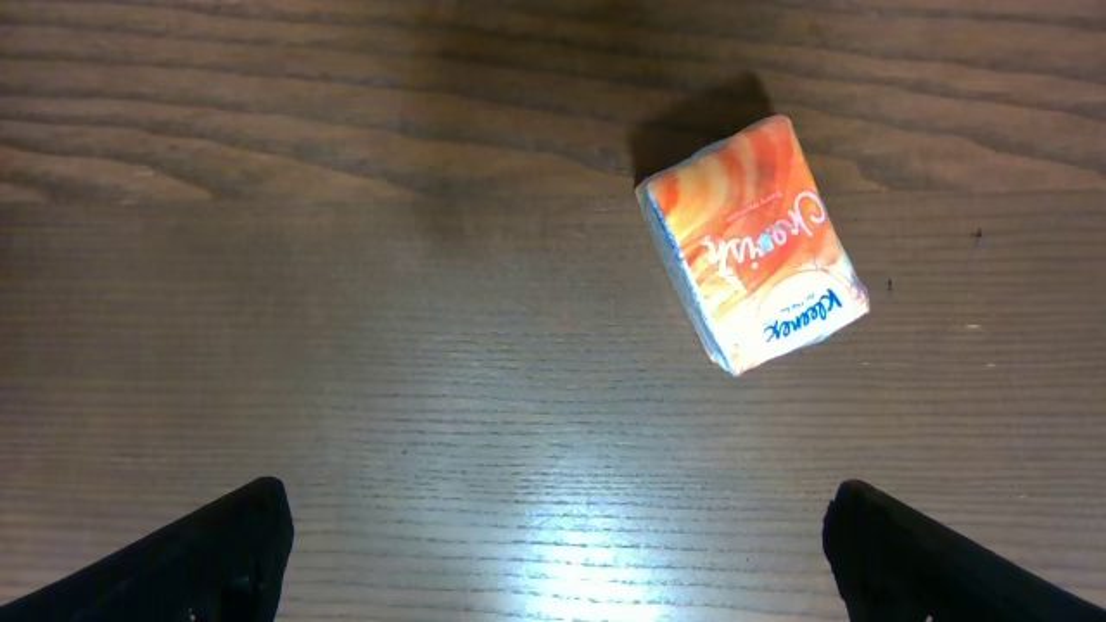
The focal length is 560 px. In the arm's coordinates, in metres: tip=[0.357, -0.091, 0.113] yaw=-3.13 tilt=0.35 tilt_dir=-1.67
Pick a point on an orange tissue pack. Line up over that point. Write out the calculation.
Orange tissue pack: at (769, 287)
Spot straight below the gripper: (542, 366)
Offset right in the picture ~ 0.072 m
Offset up in the picture ~ 0.033 m
Picture right, in the arm's axes = (cos(yaw), sin(yaw)) = (cos(-3.13), sin(-3.13)) = (-1.000, -0.012)
Picture up, in the arm's axes = (-sin(yaw), cos(yaw)) = (0.012, -1.000)
Move = offset right * picture right + offset up * picture up = 0.072 * (-1.000, -0.012) + 0.033 * (0.012, -1.000) = (-0.072, -0.034) m
New position = tip + move = (0.357, -0.091) + (-0.072, -0.034) = (0.285, -0.125) m
Length of the move = sqrt((-0.072)**2 + (-0.034)**2) = 0.080 m
Lined up before moving (within 0.02 m)? 0.080 >= 0.02, so no
